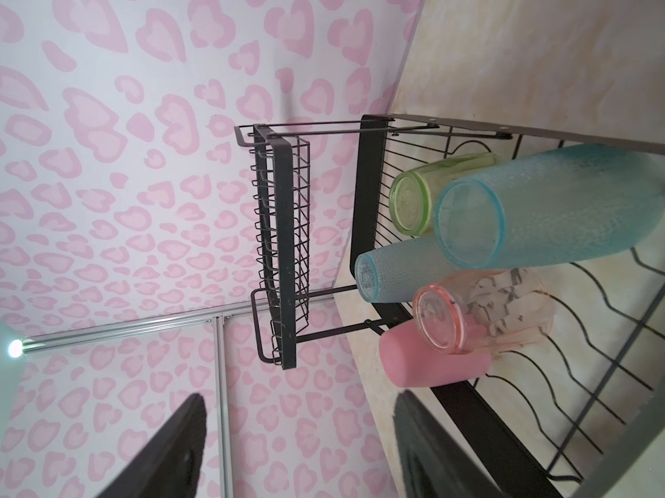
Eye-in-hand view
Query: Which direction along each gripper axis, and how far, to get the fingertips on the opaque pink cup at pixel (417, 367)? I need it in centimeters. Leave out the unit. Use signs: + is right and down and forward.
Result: [13.0, 15.6, 15.8]
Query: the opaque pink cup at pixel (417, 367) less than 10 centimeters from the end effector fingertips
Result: no
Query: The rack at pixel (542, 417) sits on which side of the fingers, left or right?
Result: right
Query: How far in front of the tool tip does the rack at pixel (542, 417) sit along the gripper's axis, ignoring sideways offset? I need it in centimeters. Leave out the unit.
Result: 11.4
